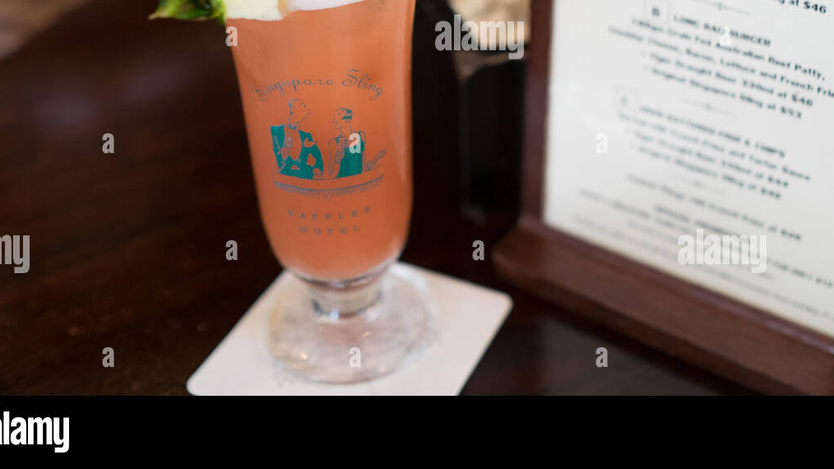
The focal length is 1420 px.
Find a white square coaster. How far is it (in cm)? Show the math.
Pixel: (418, 377)
Edge pixels: (190, 377), (504, 319)
Apparent size = √((504 − 190)² + (377 − 319)²) = 319 px
Actual size ≈ 12.8 cm
Distance from the camera = focal length × actual size ÷ apparent size = 1420 × 12.8 ÷ 319 = 57.0 cm
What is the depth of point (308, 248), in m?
0.559
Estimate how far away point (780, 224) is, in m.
0.557
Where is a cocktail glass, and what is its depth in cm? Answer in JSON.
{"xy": [339, 151], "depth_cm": 53.8}
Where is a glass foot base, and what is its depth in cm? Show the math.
Pixel: (351, 327)
Edge pixels: (268, 341), (430, 314)
Apparent size = √((430 − 268)² + (341 − 314)²) = 164 px
Actual size ≈ 6.8 cm
Distance from the camera = focal length × actual size ÷ apparent size = 1420 × 6.8 ÷ 164 = 58.9 cm
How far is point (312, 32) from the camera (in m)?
0.516
